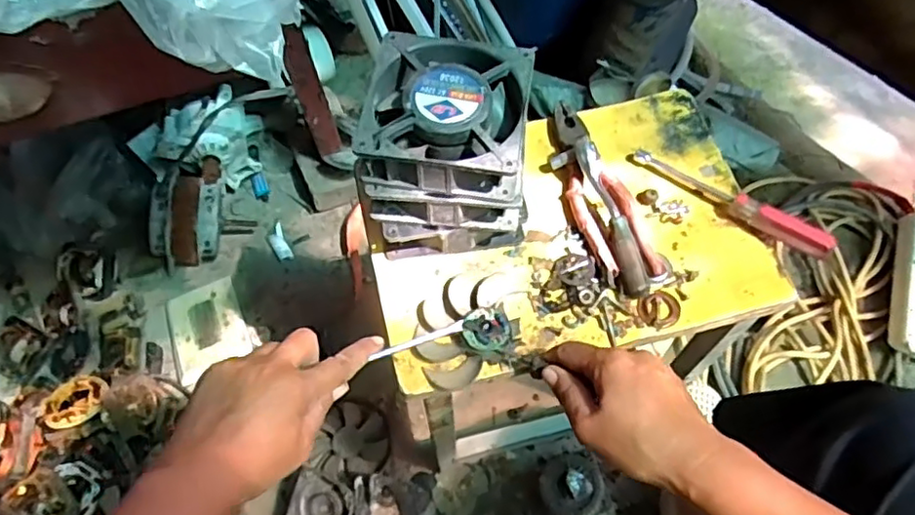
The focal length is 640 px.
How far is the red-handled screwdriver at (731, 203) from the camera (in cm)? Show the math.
Edge pixels: (631, 154), (833, 250)
Physical size parallel to the image plane ≈ 19.4 cm
Size in pixels = √((833 - 631)² + (250 - 154)²) = 224 px
Depth = focal length × physical size / size in pixels = 640 × 19.4 / 224 = 55.4 cm
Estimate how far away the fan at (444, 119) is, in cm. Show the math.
Edge pixels: (360, 111), (527, 111)
Physical size parallel to the image plane ≈ 12.7 cm
Size in pixels = 527 - 360 = 167 px
Depth = focal length × physical size / size in pixels = 640 × 12.7 / 167 = 48.7 cm
